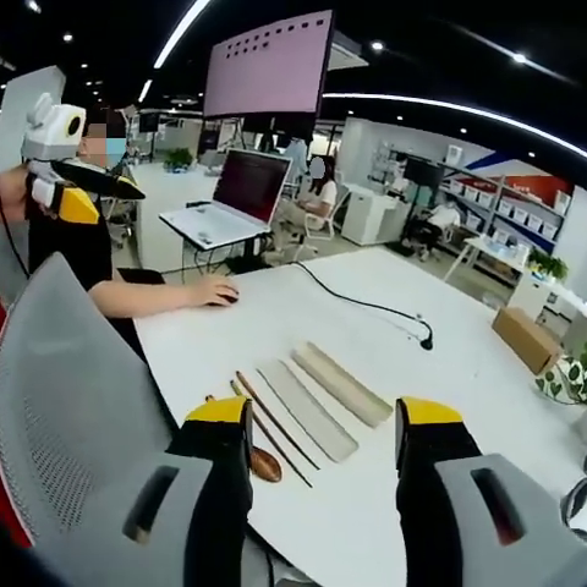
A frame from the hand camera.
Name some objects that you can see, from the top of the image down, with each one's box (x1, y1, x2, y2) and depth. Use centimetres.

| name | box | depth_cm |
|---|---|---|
| green potted plant | [165, 148, 193, 172] | 253.1 |
| laptop | [160, 149, 291, 251] | 85.3 |
| white office chair | [292, 183, 350, 260] | 280.1 |
| white cabinet | [341, 185, 408, 246] | 381.6 |
| cardboard box | [492, 307, 561, 375] | 65.1 |
| beige flat strip | [292, 342, 393, 428] | 45.1 |
| beige flat strip | [258, 361, 358, 462] | 41.6 |
| wooden spoon | [205, 395, 282, 483] | 30.0 |

